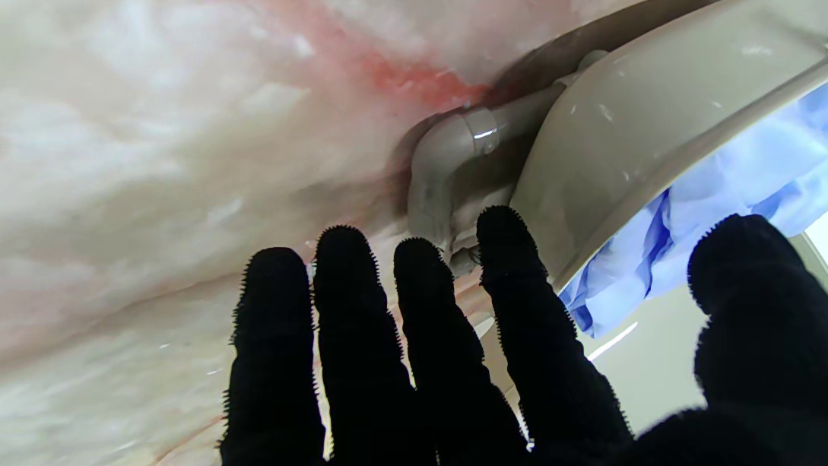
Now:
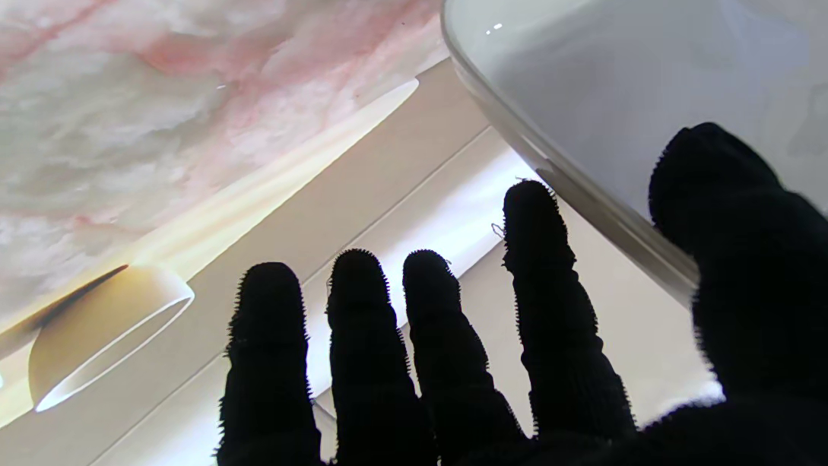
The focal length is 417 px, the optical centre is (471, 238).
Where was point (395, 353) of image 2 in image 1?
on the gripper
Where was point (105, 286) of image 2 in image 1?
out of view
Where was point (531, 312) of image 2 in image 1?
on the gripper
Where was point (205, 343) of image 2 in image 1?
out of view
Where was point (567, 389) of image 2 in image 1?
on the gripper
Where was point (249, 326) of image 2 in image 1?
on the gripper
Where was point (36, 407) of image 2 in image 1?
out of view
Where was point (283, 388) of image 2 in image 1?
on the gripper
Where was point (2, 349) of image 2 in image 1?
out of view
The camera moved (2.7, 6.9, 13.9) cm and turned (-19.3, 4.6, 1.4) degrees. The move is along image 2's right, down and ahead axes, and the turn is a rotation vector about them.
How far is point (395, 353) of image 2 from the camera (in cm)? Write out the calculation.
Match in image 1: it moves with the camera, so can't triangulate
Depth ≈ 10.6 cm
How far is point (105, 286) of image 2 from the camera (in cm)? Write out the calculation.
Match in image 1: out of view, so can't triangulate
Depth ≈ 32.7 cm
